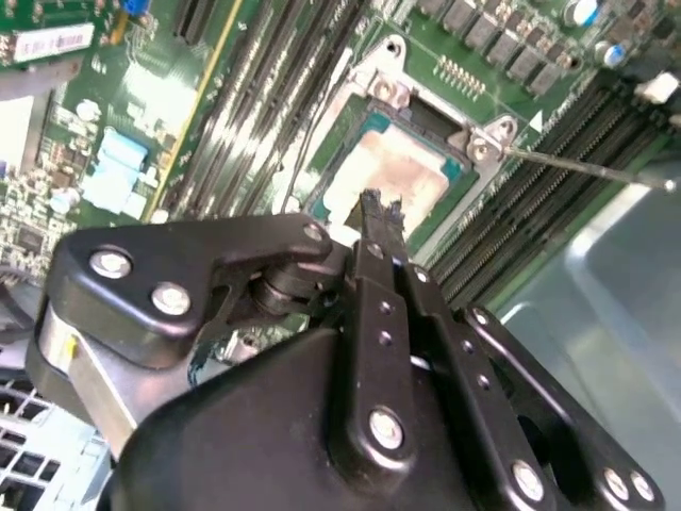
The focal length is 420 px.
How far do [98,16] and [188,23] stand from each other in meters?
0.028

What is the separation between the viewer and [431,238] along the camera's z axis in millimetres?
198

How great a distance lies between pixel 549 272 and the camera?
203 mm

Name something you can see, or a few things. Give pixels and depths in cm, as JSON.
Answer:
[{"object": "cpu", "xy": [394, 176], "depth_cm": 17.5}, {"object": "thin locking lever", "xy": [585, 169], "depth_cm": 13.0}]

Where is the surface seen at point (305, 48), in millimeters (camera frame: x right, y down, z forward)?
(-12, -76, 156)

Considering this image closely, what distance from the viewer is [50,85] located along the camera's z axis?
130mm

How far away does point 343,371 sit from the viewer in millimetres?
73

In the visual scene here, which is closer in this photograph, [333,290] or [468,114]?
[333,290]

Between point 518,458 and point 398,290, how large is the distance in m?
0.058

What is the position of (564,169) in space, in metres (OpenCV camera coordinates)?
(0.096, -0.036, 0.179)

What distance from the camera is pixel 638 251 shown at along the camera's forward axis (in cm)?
17.0

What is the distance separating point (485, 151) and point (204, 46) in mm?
116

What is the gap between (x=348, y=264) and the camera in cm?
11.7

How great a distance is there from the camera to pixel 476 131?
168mm

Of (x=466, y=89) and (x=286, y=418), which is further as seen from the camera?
(x=466, y=89)

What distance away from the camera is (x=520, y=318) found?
207 millimetres

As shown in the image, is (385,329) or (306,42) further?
(306,42)

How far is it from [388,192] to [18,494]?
229 millimetres
